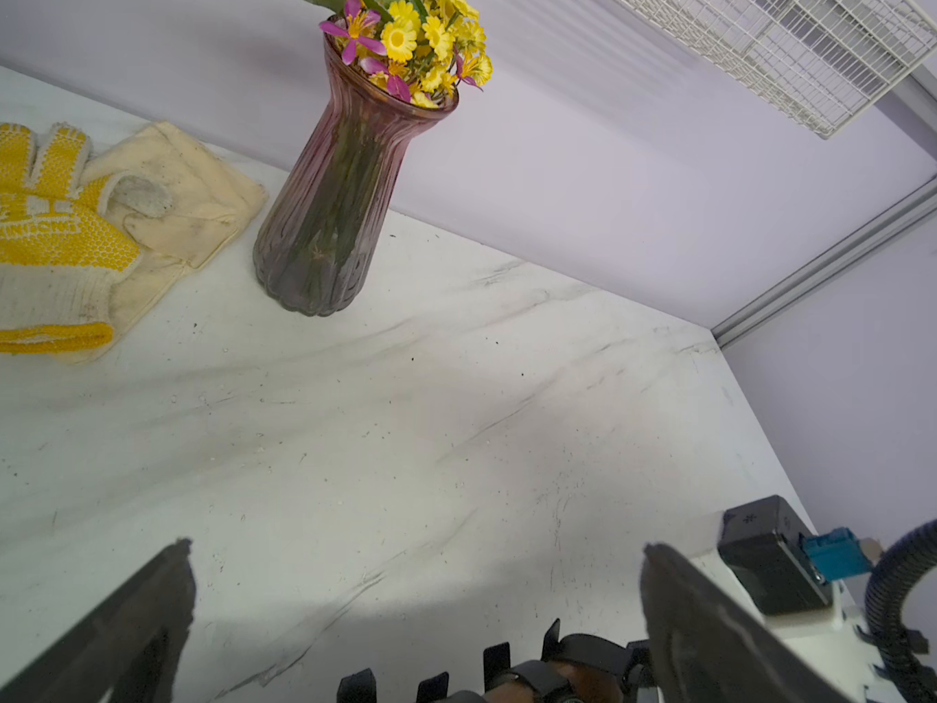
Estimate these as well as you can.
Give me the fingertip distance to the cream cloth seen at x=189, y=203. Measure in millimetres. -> It's 418 mm.
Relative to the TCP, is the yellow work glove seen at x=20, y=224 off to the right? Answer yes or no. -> no
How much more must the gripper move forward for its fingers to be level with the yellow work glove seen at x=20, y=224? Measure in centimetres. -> That'd be 24.8 cm.
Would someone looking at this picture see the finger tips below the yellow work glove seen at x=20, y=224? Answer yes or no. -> Yes.
